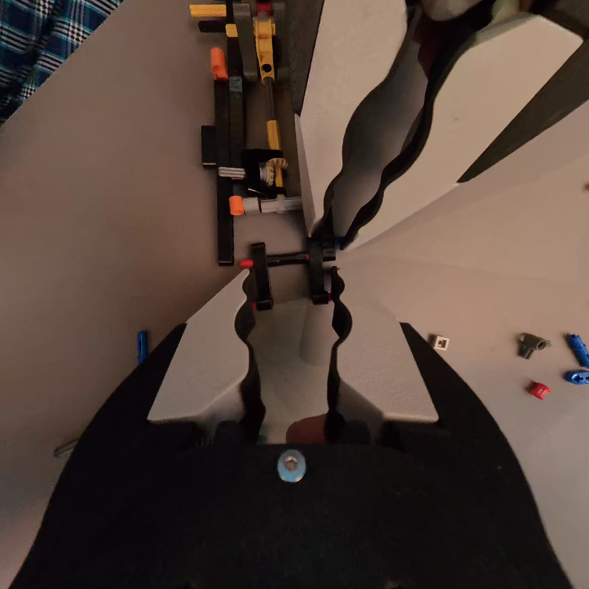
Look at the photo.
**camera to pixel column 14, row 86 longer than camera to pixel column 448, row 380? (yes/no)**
Yes.

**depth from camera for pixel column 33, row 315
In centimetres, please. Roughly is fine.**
Approximately 16 centimeters.

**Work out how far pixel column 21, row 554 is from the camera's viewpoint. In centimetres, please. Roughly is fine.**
Looks like 17 centimeters.

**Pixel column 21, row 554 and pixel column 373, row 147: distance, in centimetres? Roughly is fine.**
Somewhere around 35 centimeters.

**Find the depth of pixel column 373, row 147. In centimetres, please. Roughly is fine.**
15 centimeters.

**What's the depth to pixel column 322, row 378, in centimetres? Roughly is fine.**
The depth is 16 centimeters.

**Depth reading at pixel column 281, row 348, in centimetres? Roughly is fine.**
16 centimeters, roughly.

